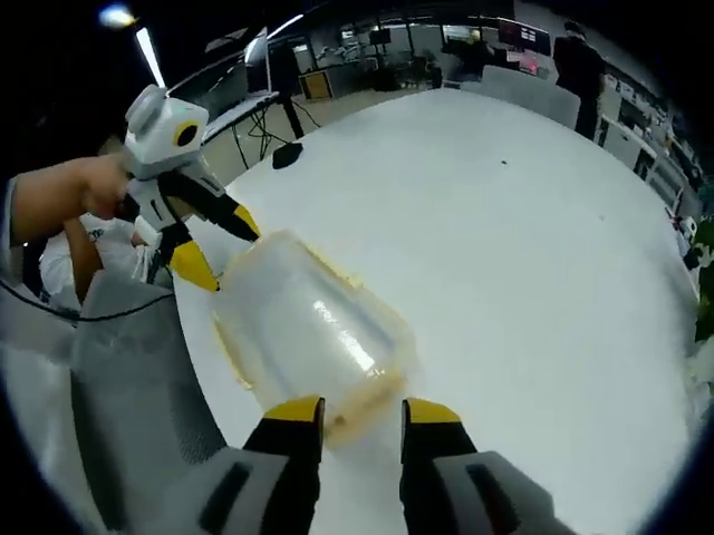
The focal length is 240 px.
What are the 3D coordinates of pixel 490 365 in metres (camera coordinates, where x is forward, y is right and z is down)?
(0.180, 0.120, 0.074)

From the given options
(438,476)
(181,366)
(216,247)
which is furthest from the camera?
(216,247)

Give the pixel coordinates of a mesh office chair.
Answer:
[117, 390]

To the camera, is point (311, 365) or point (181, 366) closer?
point (311, 365)

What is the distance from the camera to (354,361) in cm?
20.6

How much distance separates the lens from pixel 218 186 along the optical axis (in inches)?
7.96

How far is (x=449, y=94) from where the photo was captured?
0.64 meters

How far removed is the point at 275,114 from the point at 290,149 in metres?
4.27

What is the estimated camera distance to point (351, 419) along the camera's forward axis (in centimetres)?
18.1

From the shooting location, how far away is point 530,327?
0.19 m

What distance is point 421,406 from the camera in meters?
0.10

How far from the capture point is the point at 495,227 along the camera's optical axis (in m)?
0.26

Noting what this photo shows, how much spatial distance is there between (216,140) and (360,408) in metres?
5.31

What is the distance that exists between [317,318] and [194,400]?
211mm

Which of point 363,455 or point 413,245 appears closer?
point 363,455

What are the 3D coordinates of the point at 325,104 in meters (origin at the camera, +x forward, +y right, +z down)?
(3.142, -0.561, -3.085)

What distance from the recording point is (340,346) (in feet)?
0.71

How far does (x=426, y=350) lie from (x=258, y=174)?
518 mm
